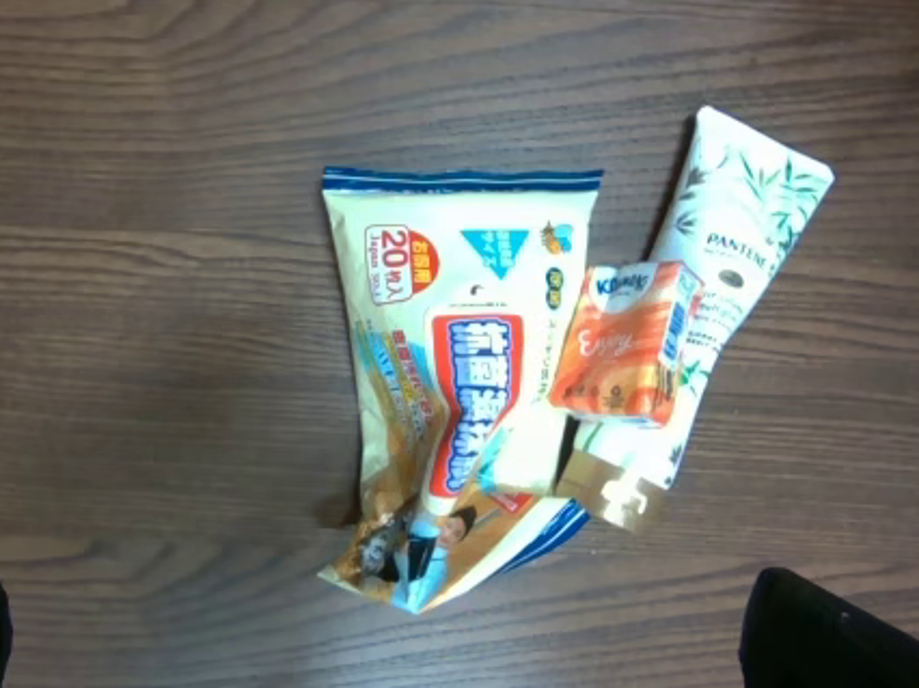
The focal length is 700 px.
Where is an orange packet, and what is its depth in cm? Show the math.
Pixel: (615, 380)
Edge pixels: (606, 420), (647, 263)
Apparent size = √((647 − 606)² + (420 − 263)²) = 162 px
Actual size ≈ 8.1 cm
Depth = focal length × actual size ÷ apparent size = 700 × 8.1 ÷ 162 = 35.0 cm
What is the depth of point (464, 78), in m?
0.36
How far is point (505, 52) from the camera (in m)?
0.36
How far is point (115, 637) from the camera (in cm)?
36.9
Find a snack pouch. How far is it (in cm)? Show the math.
Pixel: (458, 240)
Edge pixels: (454, 597), (461, 174)
Apparent size = √((461 − 454)² + (597 − 174)²) = 423 px
Actual size ≈ 20.0 cm
Depth = focal length × actual size ÷ apparent size = 700 × 20.0 ÷ 423 = 33.1 cm
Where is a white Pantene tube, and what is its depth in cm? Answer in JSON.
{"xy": [751, 186], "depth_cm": 34.2}
